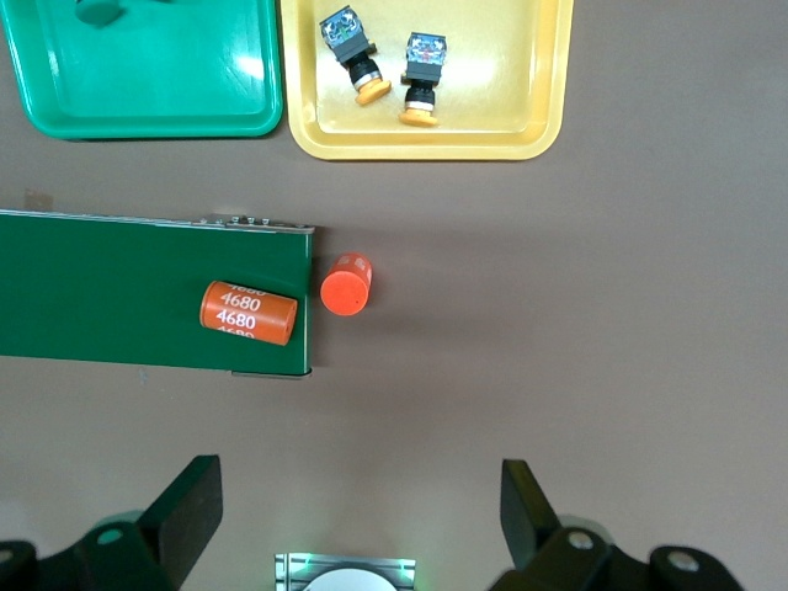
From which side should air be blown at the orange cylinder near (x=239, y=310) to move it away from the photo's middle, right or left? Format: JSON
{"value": "right"}
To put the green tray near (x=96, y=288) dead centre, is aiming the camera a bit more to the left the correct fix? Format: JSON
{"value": "yes"}
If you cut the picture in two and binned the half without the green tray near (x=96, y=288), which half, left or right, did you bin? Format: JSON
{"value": "right"}
